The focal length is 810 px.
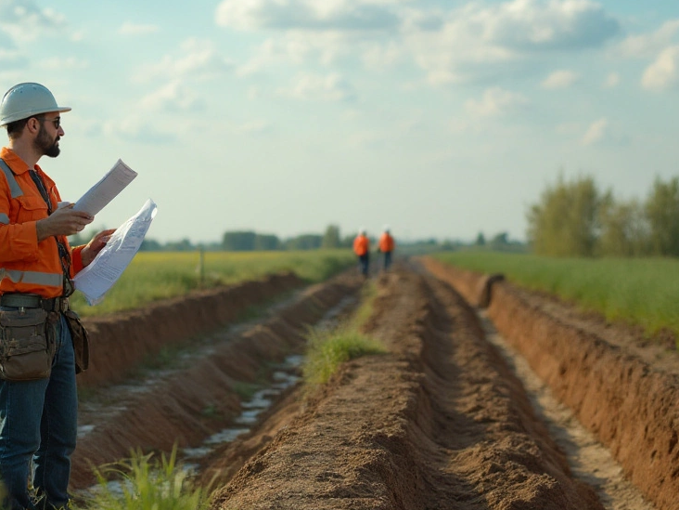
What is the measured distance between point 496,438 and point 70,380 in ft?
13.6

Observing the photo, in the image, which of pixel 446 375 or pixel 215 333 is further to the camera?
pixel 215 333

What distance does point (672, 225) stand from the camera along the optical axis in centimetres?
3451

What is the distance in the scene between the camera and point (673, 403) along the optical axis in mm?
7586

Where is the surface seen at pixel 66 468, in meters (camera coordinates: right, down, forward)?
(-1.45, 1.13, 4.26)

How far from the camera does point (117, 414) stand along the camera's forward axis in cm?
817

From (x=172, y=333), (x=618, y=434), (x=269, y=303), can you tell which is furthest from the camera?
(x=269, y=303)

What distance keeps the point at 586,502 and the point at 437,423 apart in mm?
1823

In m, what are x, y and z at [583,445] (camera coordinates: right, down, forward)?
(2.71, 2.12, 9.16)

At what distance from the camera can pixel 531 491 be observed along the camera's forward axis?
5.42 m

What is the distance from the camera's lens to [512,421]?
25.8 feet

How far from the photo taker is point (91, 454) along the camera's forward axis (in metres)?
6.91

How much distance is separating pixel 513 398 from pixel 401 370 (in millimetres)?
1315

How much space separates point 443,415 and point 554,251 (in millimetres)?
39155

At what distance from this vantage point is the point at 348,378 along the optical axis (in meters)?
9.04

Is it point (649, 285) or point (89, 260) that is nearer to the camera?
point (89, 260)

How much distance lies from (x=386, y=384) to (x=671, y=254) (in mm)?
29329

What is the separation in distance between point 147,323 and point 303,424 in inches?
228

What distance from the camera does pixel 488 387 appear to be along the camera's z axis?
934cm

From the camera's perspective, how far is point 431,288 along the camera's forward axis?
29.7 metres

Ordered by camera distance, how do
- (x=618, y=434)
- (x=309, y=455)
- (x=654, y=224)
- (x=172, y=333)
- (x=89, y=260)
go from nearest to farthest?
(x=89, y=260)
(x=309, y=455)
(x=618, y=434)
(x=172, y=333)
(x=654, y=224)

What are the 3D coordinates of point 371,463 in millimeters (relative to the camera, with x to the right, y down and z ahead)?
(196, 1287, 5050)

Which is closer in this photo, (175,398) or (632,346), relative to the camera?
(175,398)
